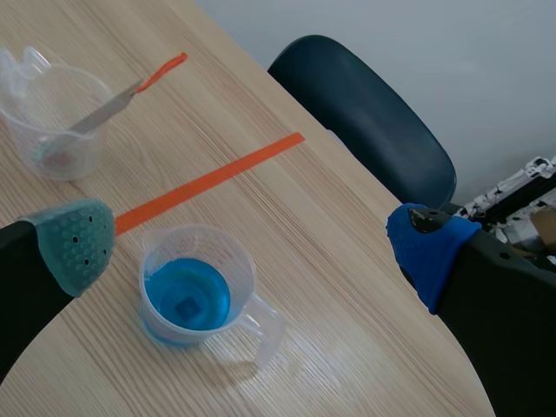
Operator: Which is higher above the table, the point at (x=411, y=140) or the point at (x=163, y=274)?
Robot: The point at (x=411, y=140) is higher.
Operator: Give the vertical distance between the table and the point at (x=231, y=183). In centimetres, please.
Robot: It's 0.0 cm up.
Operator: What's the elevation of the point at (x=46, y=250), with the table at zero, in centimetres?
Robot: Its height is 25.2 cm.
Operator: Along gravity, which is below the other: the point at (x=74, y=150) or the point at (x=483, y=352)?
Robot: The point at (x=74, y=150) is lower.
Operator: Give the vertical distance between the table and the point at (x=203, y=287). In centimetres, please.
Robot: It's 2.0 cm up.
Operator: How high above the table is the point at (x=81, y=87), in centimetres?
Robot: Its height is 7.0 cm.
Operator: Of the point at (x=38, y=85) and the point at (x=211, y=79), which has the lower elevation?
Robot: It's the point at (x=211, y=79).
